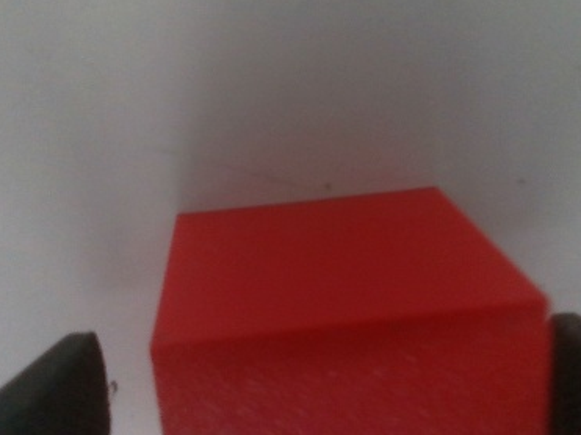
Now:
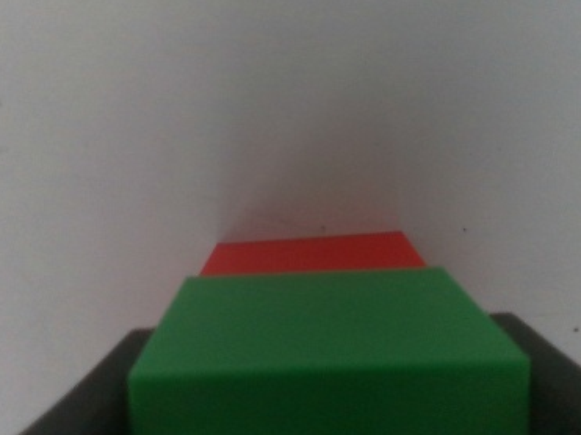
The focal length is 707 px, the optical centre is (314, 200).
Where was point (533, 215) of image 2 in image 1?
out of view
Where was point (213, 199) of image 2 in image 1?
[170, 151]
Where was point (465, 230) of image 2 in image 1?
[521, 182]
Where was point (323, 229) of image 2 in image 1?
[328, 187]
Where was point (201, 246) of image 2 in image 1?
[155, 218]
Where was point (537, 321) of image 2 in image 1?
out of view
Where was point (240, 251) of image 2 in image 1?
[214, 225]
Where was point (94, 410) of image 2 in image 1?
on the gripper
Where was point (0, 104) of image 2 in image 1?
out of view
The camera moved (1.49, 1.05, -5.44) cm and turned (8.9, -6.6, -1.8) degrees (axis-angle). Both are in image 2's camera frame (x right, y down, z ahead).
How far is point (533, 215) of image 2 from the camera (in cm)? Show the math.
Same point in image 1: out of view, so can't triangulate
Estimated depth ≈ 18.0 cm
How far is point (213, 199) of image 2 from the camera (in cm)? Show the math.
Same point in image 1: (170, 151)
Lens distortion: small
Corrected for the turn = (170, 151) rotated by (-8.9, 6.6, 1.8) degrees = (253, 258)
Parallax in y = 258 - 199 = 59 px
Pixels from centre = 258 - 200 = 58 px
Depth = (focal length × move down - pixels from centre × move ahead) / parallax = (707 × 1.05 - 58 × (-5.44)) / 59 = (742.35 - (-315.52)) / 59 = 1057.87 / 59 = 17.9 cm
